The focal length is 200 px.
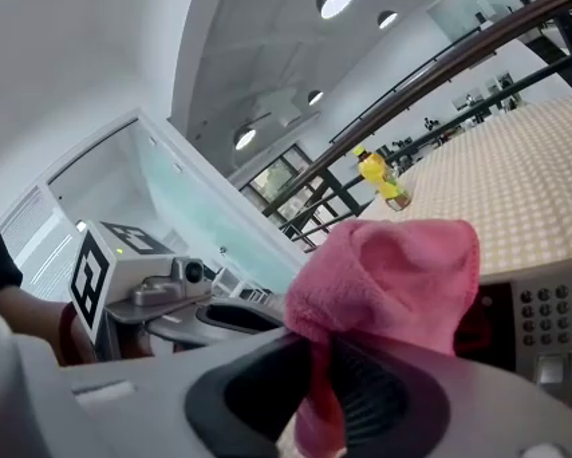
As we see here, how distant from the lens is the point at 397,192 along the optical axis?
511 mm

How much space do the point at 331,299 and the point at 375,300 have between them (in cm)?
2.1

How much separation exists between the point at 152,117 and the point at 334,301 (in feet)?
7.383

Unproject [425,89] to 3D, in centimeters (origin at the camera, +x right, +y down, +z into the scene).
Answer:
(52.4, -56.1, 57.7)

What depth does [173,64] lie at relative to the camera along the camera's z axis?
3.945ft

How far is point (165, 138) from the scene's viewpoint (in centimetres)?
164.1

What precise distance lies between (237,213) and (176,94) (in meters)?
1.156

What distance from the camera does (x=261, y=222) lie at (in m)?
1.860

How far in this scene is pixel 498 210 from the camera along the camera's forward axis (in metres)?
0.230

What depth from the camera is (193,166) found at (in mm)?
1700

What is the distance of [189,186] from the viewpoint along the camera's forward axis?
75.09 inches

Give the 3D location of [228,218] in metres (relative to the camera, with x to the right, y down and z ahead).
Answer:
(-0.543, -0.093, 1.910)

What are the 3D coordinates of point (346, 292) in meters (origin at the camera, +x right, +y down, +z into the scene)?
(0.026, 0.029, 0.085)

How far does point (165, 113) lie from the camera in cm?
165.8

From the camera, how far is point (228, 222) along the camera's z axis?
1979 millimetres

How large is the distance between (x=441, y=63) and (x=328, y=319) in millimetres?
934
